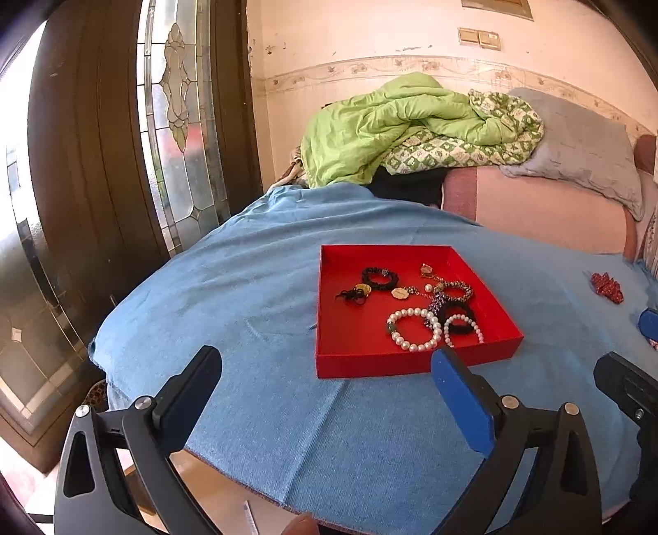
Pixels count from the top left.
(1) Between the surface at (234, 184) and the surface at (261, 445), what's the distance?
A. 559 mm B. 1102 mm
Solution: B
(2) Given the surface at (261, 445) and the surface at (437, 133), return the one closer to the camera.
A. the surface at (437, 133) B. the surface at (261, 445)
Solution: B
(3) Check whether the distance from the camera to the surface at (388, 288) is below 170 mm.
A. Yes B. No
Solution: B
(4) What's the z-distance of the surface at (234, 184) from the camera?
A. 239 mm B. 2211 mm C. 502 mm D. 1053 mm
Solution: D
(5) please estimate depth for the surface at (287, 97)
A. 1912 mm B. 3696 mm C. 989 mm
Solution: C
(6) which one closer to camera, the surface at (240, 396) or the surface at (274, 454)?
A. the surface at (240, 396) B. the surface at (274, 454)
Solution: B
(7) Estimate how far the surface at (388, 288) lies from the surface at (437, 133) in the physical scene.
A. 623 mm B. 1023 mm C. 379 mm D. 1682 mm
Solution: A
